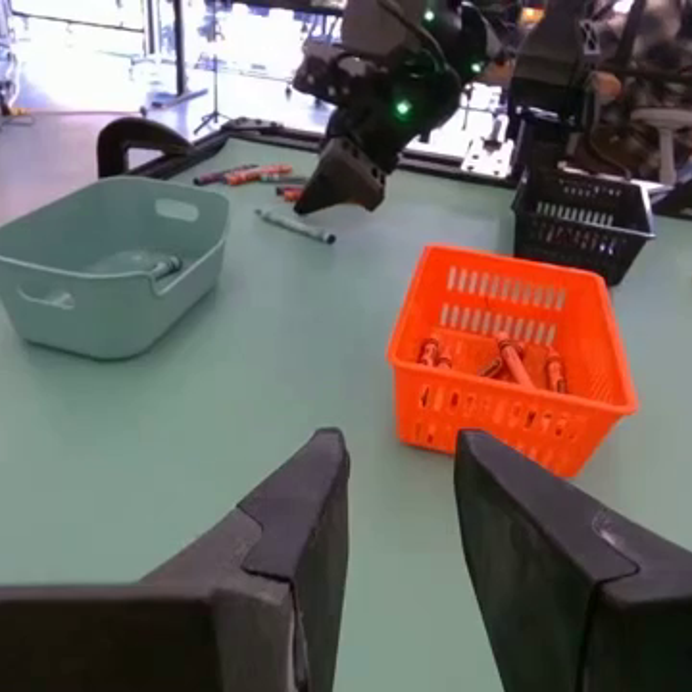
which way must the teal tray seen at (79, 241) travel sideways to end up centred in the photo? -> right
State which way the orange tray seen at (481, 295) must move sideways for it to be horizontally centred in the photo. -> left
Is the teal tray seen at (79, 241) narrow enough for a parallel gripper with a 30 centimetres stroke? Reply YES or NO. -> YES
